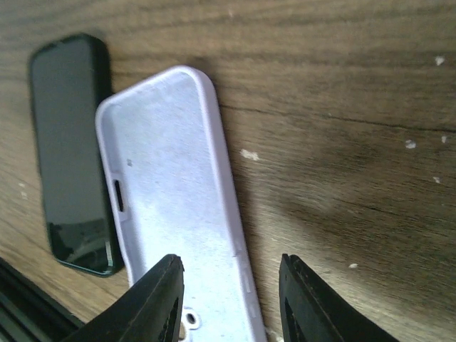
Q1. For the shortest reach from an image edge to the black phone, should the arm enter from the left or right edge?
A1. Left.

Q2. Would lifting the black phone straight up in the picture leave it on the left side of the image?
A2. Yes.

